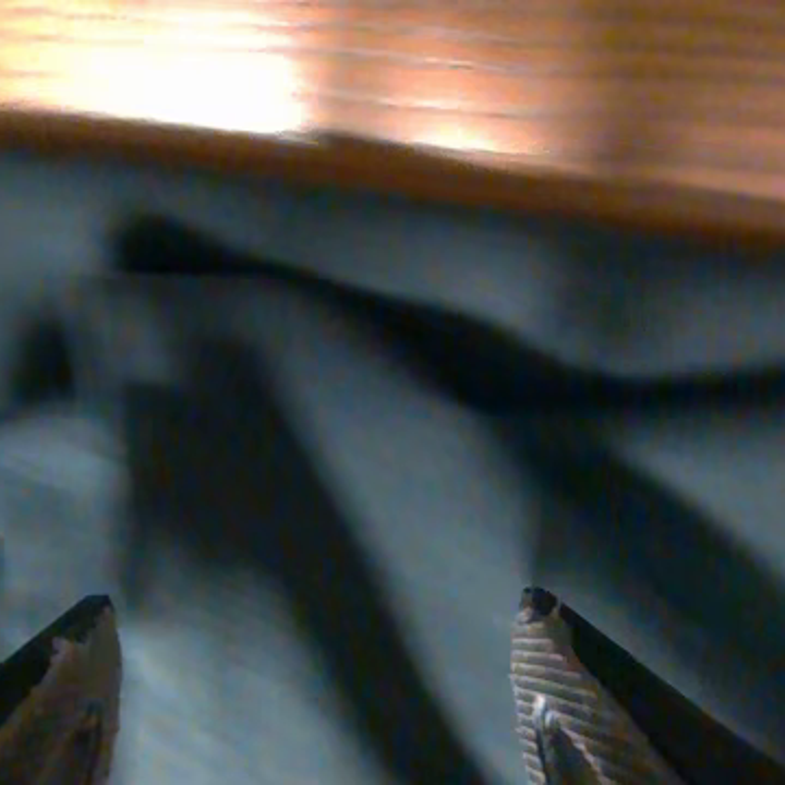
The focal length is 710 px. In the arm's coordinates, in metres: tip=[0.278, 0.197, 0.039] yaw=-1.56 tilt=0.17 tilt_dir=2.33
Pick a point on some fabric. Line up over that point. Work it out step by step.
Fabric: pixel (297, 415)
Where the gripper would land: (339, 470)
Error right in the image: about -0.008 m
Error up in the image: about 0.010 m
Image right, in the arm's axes = (cos(yaw), sin(yaw)) = (cos(-1.56), sin(-1.56)) = (0.011, -1.000)
Image up, in the arm's axes = (-sin(yaw), cos(yaw)) = (1.000, 0.011)
Move = error right * image right + error up * image up = -0.008 * (0.011, -1.000) + 0.010 * (1.000, 0.011) = (0.010, 0.008) m
Goal = tip + move = (0.278, 0.197) + (0.010, 0.008) = (0.288, 0.205) m
Length of the move = sqrt(0.010^2 + 0.008^2) = 0.013 m
Lined up before moving (within 0.02 m)? 0.013 < 0.02, so yes
